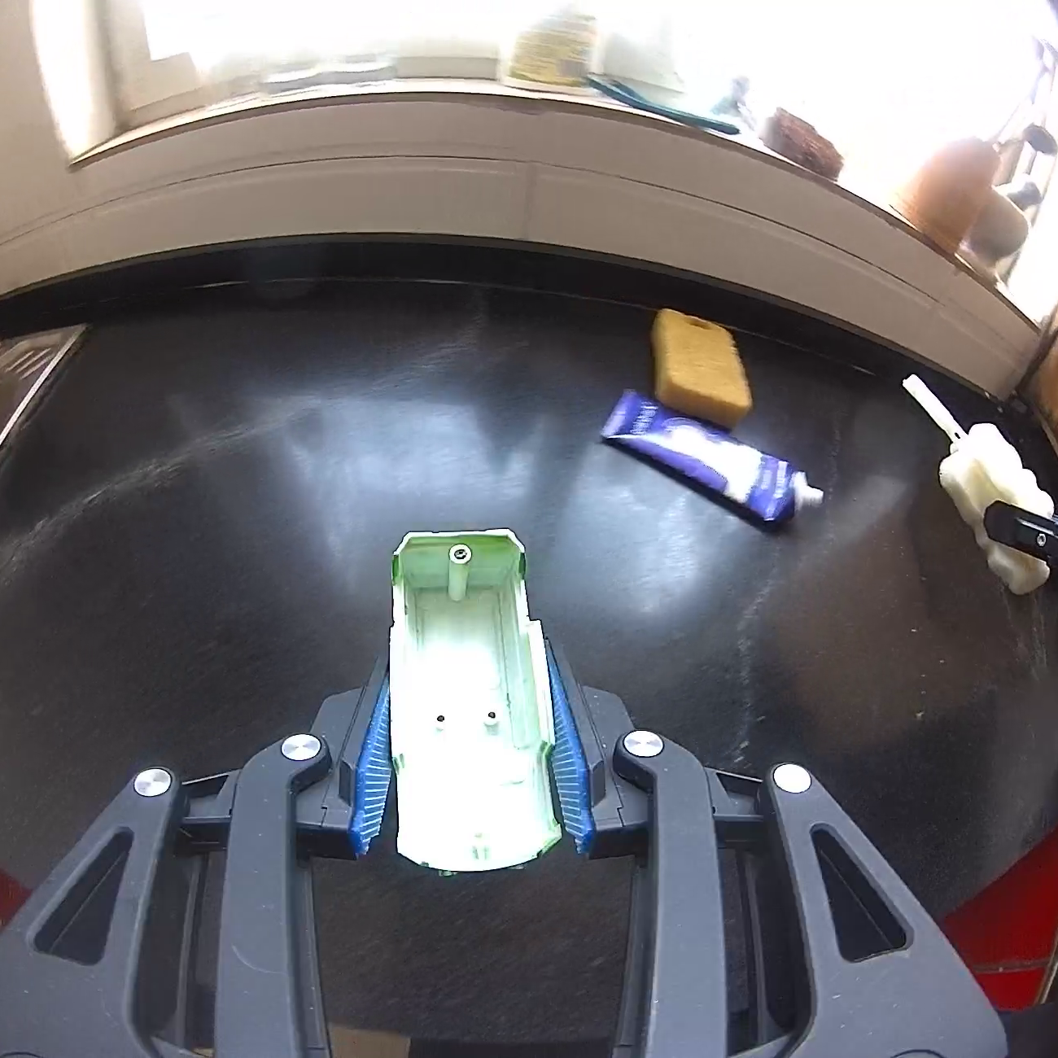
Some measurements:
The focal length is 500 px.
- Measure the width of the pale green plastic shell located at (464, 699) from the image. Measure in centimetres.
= 3.3
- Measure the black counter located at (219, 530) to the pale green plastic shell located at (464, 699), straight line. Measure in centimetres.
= 21.2
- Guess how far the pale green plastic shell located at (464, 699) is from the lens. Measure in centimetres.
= 10.7
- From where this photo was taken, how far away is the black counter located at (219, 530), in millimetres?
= 261
